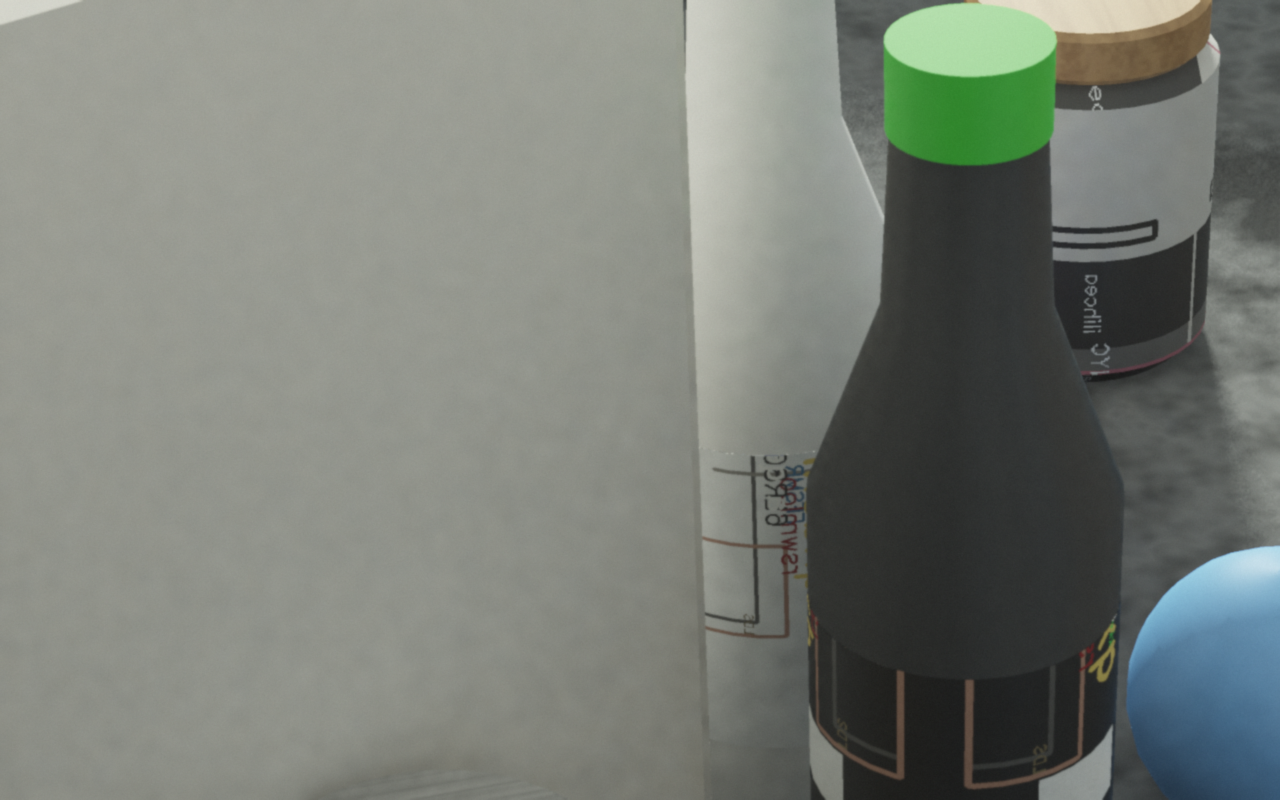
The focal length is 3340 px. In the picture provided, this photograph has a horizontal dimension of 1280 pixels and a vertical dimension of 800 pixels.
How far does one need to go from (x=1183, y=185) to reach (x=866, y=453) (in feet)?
1.04

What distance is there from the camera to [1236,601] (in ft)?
2.38

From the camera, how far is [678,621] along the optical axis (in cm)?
64.5

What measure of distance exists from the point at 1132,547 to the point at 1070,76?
125mm

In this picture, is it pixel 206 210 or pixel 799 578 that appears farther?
pixel 799 578

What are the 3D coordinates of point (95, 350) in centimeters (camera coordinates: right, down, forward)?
(-8.8, -0.8, 54.1)

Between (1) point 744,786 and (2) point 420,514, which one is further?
(1) point 744,786

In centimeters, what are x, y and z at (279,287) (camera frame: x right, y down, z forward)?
(-6.0, -1.9, 55.7)

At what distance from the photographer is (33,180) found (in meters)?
0.52

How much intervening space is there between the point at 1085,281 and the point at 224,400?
0.40 metres

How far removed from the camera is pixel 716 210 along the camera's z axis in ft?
2.20

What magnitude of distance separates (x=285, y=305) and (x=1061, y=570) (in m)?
0.15

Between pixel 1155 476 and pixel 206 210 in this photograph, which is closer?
pixel 206 210

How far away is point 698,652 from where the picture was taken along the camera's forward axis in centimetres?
65.2

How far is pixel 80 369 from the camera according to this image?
21.29 inches

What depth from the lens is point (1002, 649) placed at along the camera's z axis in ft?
2.02

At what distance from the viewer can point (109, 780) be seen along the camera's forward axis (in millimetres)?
580
